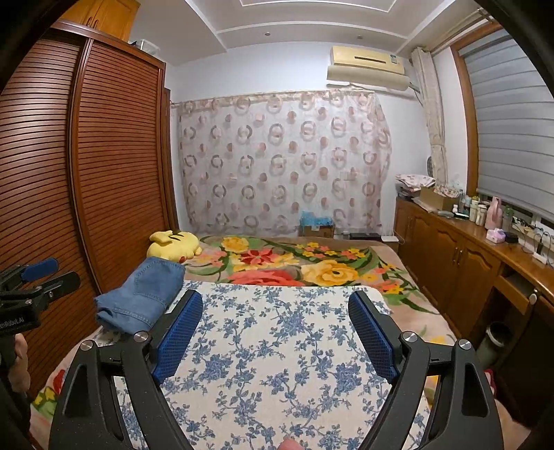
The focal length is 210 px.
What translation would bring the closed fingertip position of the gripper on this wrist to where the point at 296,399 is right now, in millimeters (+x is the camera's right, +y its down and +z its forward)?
(36, 241, 172)

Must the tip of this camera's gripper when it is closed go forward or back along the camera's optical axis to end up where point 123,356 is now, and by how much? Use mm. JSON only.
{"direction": "back", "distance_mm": 60}

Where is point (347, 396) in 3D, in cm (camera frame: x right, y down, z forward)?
(12.7, 27.6, 29.2)

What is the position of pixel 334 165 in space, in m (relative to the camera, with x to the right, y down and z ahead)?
(0.591, -0.697, 2.014)

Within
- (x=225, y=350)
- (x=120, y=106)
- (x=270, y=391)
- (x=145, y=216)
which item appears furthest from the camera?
(x=145, y=216)

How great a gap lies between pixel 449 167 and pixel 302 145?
145.6cm

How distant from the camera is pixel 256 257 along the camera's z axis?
53.96 inches

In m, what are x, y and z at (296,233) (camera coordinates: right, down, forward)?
(0.236, -0.035, 2.298)

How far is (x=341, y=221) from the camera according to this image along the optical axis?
7.122 ft

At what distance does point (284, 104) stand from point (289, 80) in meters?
0.28

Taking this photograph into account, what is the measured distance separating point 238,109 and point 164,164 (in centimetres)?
108.9

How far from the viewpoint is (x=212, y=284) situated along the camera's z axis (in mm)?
644

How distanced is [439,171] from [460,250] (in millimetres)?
903

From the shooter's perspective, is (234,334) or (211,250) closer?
(234,334)

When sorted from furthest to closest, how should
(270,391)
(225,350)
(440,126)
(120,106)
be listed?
1. (440,126)
2. (120,106)
3. (225,350)
4. (270,391)

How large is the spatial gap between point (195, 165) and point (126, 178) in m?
1.31

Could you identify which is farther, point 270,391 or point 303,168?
point 303,168

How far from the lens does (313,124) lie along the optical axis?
6.240 ft

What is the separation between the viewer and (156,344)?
8.2 centimetres

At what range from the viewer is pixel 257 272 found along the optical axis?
119.1 cm

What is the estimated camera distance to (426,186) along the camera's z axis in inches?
62.96

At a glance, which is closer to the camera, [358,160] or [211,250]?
[211,250]

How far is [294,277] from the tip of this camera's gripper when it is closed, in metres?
1.05

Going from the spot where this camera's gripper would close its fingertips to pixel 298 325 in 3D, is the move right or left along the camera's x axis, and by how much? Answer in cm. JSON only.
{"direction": "right", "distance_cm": 5.4}

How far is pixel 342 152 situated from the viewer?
195.6cm

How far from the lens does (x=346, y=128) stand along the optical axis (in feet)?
6.14

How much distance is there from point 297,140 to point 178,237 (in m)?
1.42
